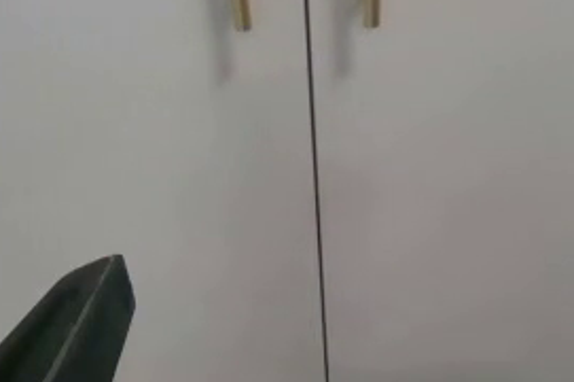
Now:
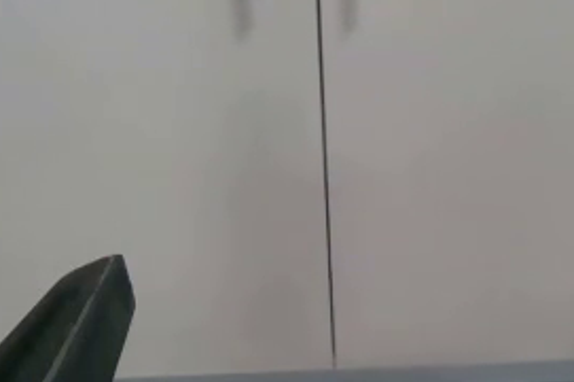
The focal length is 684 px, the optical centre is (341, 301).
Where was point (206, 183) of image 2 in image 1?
[186, 237]
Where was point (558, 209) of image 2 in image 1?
out of view
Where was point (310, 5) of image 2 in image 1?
[299, 48]
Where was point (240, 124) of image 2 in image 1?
[223, 175]
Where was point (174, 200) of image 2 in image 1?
[152, 255]
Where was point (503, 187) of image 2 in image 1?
[514, 240]
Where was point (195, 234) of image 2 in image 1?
[176, 290]
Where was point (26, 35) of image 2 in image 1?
out of view
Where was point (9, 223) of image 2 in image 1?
out of view
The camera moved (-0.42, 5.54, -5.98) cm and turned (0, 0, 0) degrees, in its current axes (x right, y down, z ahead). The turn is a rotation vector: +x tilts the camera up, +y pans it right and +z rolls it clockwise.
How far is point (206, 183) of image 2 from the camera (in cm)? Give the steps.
Same point in image 1: (186, 237)
Lens distortion: small
With the camera's turn undone = (186, 237) rotated by (0, 0, 0) degrees = (186, 237)
Disparity in y = 237 − 183 = 54 px
Pixels from centre = 237 − 301 = -64 px
Depth = (focal length × move down − pixels from centre × move ahead) / disparity = (684 × 5.54 − (-64) × (-5.98)) / 54 = (3789.36 − 382.72) / 54 = 3406.64 / 54 = 63.1 cm
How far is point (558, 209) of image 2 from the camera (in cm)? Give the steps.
Same point in image 1: out of view, so can't triangulate
Estimated depth ≈ 66.9 cm
